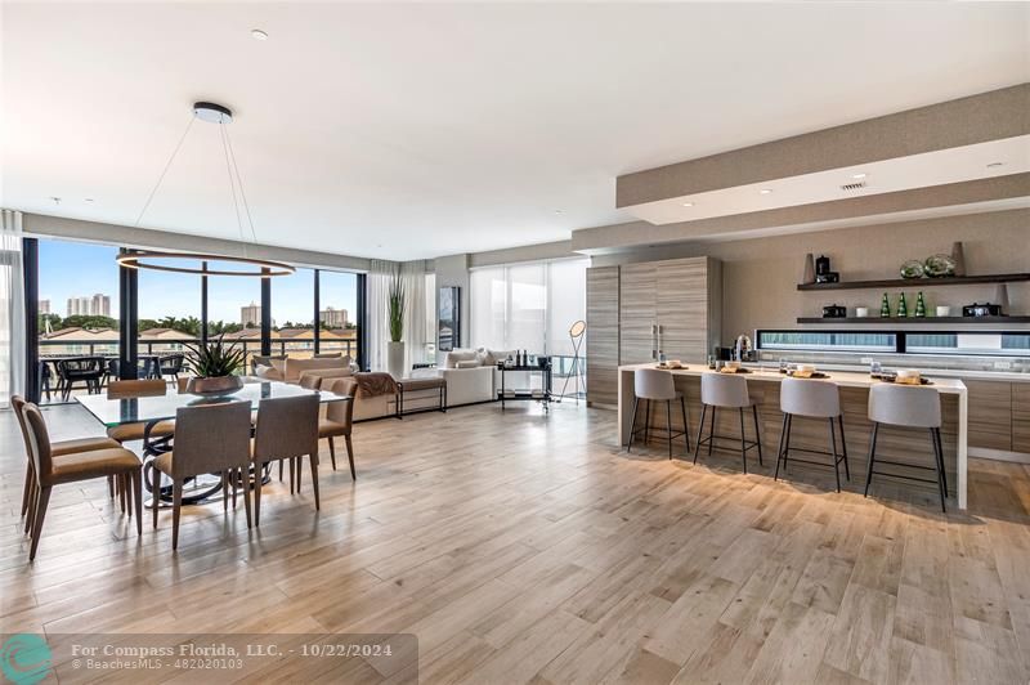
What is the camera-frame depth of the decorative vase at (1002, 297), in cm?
495.7
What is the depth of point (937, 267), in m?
5.176
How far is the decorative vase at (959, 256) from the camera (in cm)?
510.5
